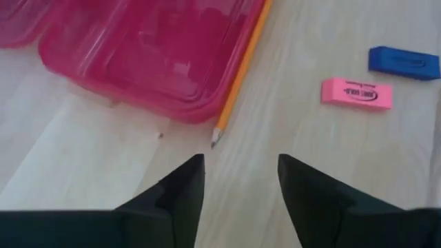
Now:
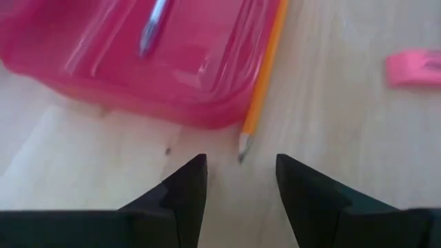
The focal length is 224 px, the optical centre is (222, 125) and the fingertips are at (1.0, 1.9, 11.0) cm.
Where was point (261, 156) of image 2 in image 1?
[228, 145]
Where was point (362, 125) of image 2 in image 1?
[298, 128]
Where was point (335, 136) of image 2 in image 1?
[278, 135]
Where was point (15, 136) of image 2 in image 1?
[38, 120]
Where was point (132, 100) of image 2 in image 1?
[136, 97]
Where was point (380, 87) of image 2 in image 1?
[315, 102]
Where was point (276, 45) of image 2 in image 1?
[246, 63]
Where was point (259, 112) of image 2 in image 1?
[228, 113]
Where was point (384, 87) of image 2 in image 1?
[318, 102]
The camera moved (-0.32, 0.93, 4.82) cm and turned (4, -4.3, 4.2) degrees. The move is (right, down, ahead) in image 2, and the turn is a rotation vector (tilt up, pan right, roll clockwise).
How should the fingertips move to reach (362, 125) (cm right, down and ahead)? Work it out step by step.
Match in image 1: (298, 128)
Lens distortion: small
Corrected for the turn = (298, 128) rotated by (-4, 4.3, -4.2) degrees = (318, 138)
Disparity in x = 318 - 362 = -44 px
Pixels from centre = 318 - 222 = 96 px
Depth = (focal length · move right - pixels from centre · move ahead) / disparity = (224 · (-0.32) - 96 · 4.82) / (-44) = (-71.68 - 462.72) / (-44) = -534.4 / (-44) = 12.1 cm
Right of the camera = (x - centre x) · depth / focal length = (362 - 222) · 12.1 / 224 = 7.6 cm
Down from the camera = (y - centre y) · depth / focal length = (125 - 125) · 12.1 / 224 = 0.0 cm
From the fingertips = (right, down, depth) - fingertips = (7.6, 0.0, 12.1) - (1.0, 1.9, 11.0) = (6.6, -1.9, 1.1) cm
Between the fingers? no
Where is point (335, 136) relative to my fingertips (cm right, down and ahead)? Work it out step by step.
Match in image 1: (278, 135)
Lens distortion: small
Corrected for the turn = (278, 135) rotated by (-4, 4.3, -4.2) degrees = (298, 146)
Disparity in x = 298 - 335 = -37 px
Pixels from centre = 298 - 222 = 76 px
Depth = (focal length · move right - pixels from centre · move ahead) / disparity = (224 · (-0.32) - 76 · 4.82) / (-37) = (-71.68 - 366.32) / (-37) = -438 / (-37) = 11.8 cm
Right of the camera = (x - centre x) · depth / focal length = (335 - 222) · 11.8 / 224 = 6.0 cm
Down from the camera = (y - centre y) · depth / focal length = (136 - 125) · 11.8 / 224 = 0.6 cm
From the fingertips = (right, down, depth) - fingertips = (6.0, 0.6, 11.8) - (1.0, 1.9, 11.0) = (5.0, -1.3, 0.8) cm
Between the fingers? maybe
